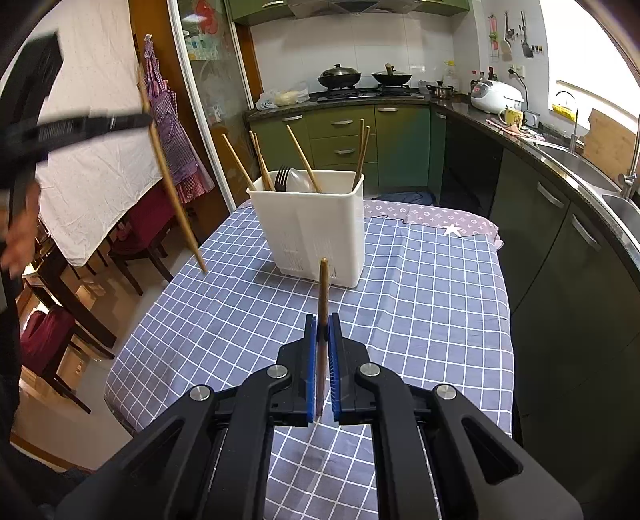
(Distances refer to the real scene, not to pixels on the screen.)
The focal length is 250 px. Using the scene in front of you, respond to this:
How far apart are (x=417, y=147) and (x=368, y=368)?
183.1 centimetres

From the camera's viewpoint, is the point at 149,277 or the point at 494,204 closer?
the point at 494,204

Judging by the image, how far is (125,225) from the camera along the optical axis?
1.168 meters

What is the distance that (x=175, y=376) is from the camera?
28.5cm

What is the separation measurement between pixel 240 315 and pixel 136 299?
169.6 cm

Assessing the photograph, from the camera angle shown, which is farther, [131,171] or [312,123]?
[312,123]

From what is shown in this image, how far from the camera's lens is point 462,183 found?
1.123 metres

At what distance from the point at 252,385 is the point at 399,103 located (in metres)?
1.760

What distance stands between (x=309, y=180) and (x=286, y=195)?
0.052 metres

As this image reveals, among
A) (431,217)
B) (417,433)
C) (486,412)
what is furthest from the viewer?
(431,217)

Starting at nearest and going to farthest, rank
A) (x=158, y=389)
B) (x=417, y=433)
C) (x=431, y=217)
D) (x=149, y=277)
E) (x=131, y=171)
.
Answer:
(x=417, y=433)
(x=158, y=389)
(x=431, y=217)
(x=131, y=171)
(x=149, y=277)

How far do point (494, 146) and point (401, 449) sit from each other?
1.094 m

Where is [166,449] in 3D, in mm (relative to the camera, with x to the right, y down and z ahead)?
(-44, 53, 45)

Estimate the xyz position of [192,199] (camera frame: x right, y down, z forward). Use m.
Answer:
(-0.767, -0.396, 1.330)

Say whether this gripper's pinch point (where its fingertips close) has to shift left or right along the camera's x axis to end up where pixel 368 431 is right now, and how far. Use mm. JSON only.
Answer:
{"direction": "right", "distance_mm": 52}

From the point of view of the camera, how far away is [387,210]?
48.8 centimetres

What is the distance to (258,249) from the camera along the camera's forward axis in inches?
18.13

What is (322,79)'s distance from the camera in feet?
4.615

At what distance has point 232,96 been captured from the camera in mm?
1289

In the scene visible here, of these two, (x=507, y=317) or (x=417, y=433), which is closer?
(x=417, y=433)

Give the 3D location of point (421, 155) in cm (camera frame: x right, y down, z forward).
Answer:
(76.0, -79.5, 156.9)

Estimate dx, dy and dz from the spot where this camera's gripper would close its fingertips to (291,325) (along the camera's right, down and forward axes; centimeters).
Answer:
(-3.7, 4.7, 20.1)

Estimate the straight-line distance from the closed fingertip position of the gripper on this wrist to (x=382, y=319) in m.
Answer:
0.205

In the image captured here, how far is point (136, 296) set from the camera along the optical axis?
4.923 ft

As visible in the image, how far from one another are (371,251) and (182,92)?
122.8cm

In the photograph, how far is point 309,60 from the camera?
59.77 inches

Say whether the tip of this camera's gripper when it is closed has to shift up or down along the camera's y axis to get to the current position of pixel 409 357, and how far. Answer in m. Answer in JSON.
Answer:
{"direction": "down", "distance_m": 0.077}
